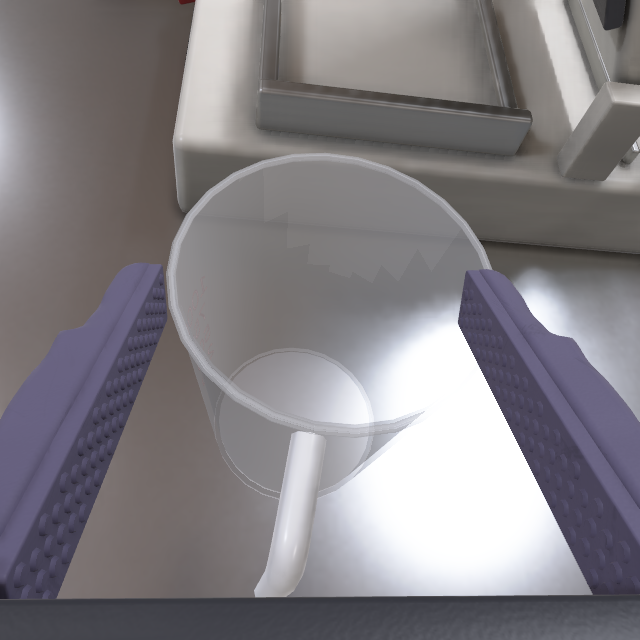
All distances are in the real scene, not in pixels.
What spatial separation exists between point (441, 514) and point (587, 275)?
0.213m

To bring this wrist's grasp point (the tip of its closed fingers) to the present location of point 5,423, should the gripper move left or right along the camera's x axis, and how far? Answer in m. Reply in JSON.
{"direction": "left", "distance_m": 0.050}

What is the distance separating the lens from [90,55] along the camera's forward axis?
0.479 metres

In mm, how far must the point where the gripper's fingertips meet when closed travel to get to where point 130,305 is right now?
51

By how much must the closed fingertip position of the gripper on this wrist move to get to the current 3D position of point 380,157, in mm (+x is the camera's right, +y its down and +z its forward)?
(38, -92, 204)

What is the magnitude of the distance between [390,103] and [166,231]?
0.545 feet

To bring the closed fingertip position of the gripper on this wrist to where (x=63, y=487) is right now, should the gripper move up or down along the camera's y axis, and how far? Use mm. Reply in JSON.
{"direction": "down", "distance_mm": 32}

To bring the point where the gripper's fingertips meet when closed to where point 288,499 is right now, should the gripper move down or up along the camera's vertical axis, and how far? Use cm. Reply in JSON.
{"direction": "down", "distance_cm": 6.4}

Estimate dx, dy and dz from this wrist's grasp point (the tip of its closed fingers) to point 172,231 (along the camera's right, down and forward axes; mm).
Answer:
(-97, -52, 238)

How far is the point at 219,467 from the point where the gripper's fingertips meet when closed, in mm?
194

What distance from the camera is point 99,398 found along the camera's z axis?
11.0 centimetres

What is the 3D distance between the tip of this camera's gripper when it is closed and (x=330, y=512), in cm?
19.5

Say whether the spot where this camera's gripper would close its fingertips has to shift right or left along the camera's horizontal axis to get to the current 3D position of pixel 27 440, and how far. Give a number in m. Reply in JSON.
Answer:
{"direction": "left", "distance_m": 0.044}

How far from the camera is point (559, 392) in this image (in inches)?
4.49

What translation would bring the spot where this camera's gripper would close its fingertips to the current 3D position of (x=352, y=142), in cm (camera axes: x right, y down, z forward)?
(2.1, -10.1, 20.5)

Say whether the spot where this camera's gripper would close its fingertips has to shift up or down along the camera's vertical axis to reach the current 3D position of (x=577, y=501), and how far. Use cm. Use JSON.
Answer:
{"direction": "down", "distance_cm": 3.6}

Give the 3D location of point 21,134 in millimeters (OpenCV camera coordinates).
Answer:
(-210, -130, 430)

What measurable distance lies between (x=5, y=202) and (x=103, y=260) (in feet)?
0.260

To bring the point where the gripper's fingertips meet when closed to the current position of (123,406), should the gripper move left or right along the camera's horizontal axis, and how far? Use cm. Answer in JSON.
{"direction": "left", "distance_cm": 3.9}

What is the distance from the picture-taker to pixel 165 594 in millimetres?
298
